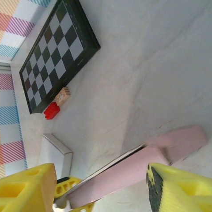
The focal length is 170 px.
Q1. sideways move needed to align with the small tan block @ <64, 94>? [millimeters] Just the number. Positive means right.
A1. -100

Q2. The small tan block @ <64, 94> — how far ahead of the fingertips along the approach axis? [millimeters] Just the number.
A2. 395

